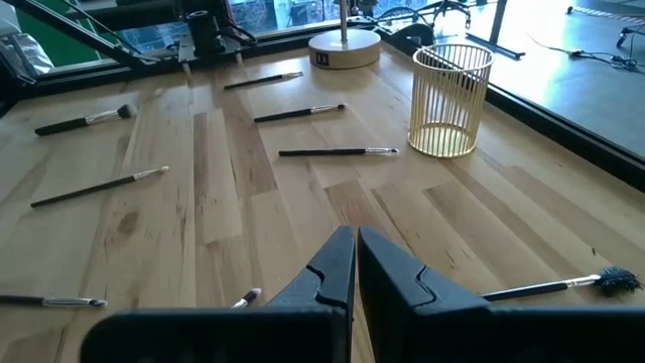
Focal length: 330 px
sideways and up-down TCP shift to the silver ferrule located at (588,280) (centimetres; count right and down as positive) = (+17.7, +9.2)
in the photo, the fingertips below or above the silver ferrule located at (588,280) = above
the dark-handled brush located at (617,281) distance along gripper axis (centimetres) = 9.5
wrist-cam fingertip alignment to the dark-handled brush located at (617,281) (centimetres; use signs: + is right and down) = (+19.4, +9.0)
